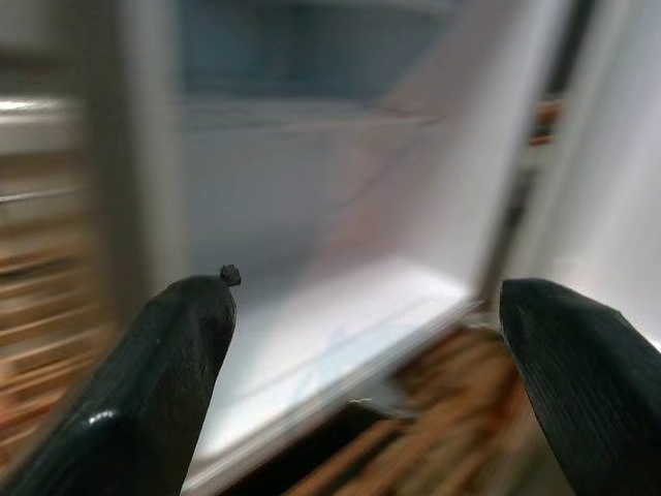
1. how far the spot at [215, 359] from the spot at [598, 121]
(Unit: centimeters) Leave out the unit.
35.6
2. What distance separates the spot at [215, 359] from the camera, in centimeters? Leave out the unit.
8.8
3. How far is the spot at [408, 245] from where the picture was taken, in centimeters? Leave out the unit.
52.1
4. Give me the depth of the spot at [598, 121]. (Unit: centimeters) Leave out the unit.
32.8
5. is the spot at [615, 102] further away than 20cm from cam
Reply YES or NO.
YES
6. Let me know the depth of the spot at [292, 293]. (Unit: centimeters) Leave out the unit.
45.1
